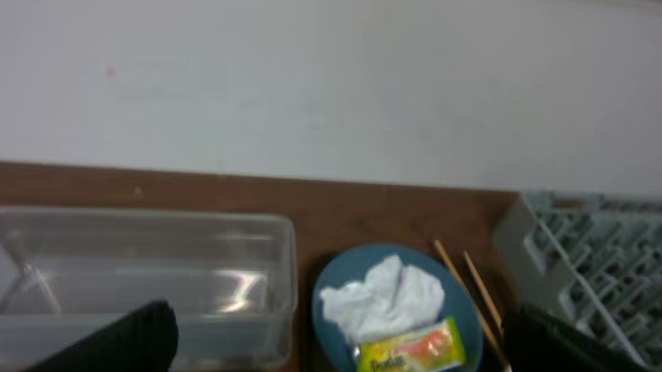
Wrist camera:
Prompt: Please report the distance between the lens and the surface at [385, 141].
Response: 63.3 centimetres

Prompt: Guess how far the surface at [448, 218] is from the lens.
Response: 64.3 centimetres

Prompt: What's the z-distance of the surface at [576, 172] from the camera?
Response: 72.4 centimetres

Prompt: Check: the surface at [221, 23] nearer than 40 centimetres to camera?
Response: no

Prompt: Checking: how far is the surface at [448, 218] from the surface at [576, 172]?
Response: 30.5 centimetres

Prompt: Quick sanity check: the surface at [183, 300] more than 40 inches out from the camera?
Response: no

